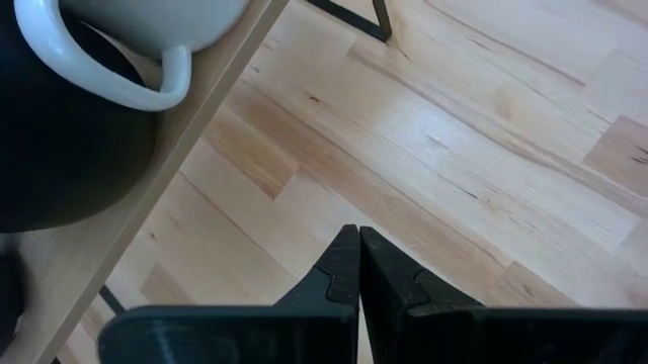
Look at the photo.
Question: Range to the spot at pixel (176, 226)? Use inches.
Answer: 14.4

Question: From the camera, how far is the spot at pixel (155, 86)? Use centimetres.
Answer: 17.8

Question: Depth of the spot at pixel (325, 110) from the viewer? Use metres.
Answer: 0.325

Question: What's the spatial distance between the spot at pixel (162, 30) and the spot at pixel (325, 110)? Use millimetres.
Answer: 184

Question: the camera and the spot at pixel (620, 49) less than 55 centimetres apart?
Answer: Yep.

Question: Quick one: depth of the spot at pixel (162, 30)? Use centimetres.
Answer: 15.8

